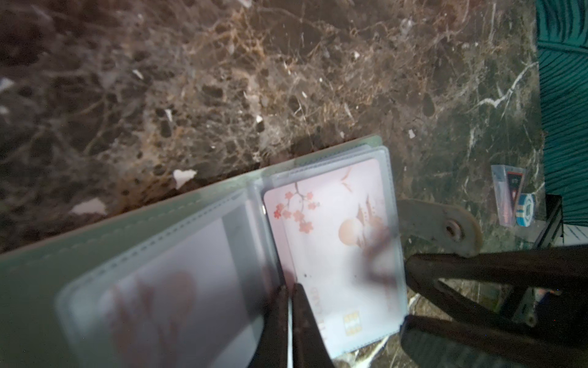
Judging by eye, the spot at (152, 70) is 7.3 cm from the camera.
Of the spot at (442, 222) and the spot at (286, 324), the more distant from the viewpoint is the spot at (442, 222).
In camera coordinates, the spot at (320, 132) has a depth of 10.9 cm.
The spot at (355, 142) is at a depth of 11.8 cm.
